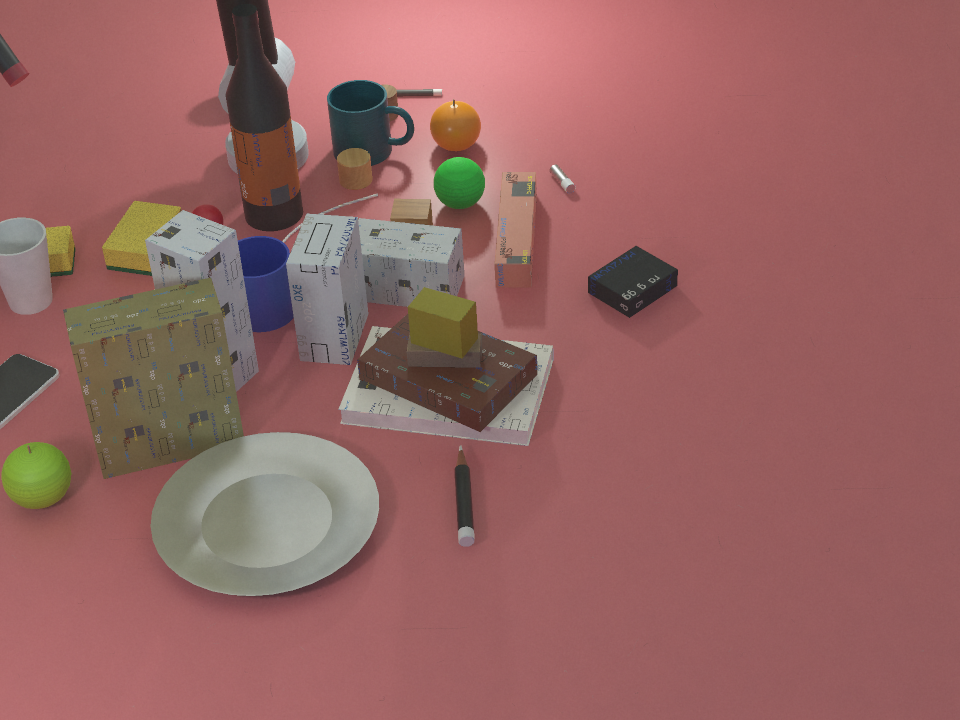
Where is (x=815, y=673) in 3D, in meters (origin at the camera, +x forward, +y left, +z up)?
(1.824, -0.326, -0.304)

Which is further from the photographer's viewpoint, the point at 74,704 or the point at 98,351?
the point at 98,351

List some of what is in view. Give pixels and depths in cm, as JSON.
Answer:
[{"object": "bottle", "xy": [262, 132], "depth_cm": 231.2}, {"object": "cup", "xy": [25, 265], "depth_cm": 224.7}]

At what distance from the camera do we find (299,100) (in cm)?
264.1

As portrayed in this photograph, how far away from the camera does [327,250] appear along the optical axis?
213.1 centimetres

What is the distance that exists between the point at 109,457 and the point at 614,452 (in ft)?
1.818

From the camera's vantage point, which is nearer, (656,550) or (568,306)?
(656,550)

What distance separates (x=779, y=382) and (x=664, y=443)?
167 mm

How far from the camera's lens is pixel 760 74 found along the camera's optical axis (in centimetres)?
263.6

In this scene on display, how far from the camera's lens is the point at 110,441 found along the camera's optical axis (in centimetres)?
204.5

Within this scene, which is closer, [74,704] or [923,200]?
[74,704]

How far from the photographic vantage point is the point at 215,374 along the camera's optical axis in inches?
79.90

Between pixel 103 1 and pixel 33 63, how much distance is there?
18.8 cm

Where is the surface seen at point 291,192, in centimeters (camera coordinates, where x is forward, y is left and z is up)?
(238.8, 24.0, 21.3)

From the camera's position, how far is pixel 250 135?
2315mm

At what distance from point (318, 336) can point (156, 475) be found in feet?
0.829

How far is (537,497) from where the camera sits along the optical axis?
2024 mm

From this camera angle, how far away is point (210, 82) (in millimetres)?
2687
